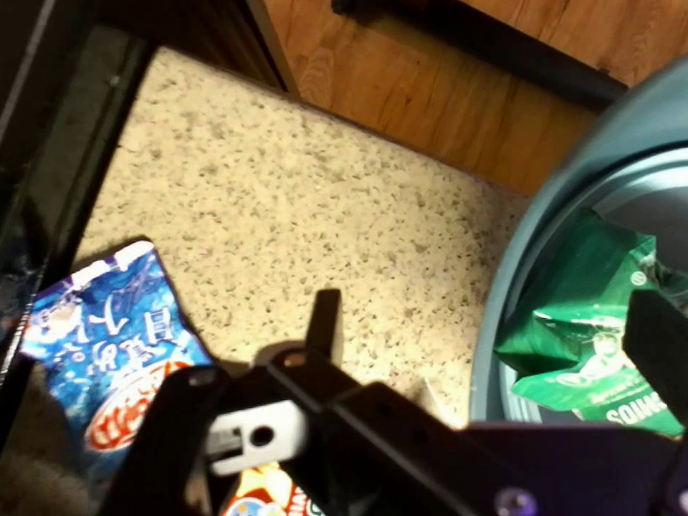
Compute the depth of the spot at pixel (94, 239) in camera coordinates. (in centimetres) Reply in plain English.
The z-distance from the camera to the spot at pixel (94, 239) is 30.5 centimetres.
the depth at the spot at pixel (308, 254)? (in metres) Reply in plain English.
From where the picture was taken, the spot at pixel (308, 254) is about 0.306 metres away.
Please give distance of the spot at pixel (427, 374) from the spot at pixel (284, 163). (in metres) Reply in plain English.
The vector from the spot at pixel (427, 374) to the spot at pixel (284, 163) has a length of 0.149 metres.
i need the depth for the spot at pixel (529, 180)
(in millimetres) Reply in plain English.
The depth of the spot at pixel (529, 180) is 1122 millimetres.
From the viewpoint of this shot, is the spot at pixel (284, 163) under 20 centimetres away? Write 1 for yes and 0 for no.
0
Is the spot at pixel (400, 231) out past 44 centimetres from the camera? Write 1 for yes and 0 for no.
0
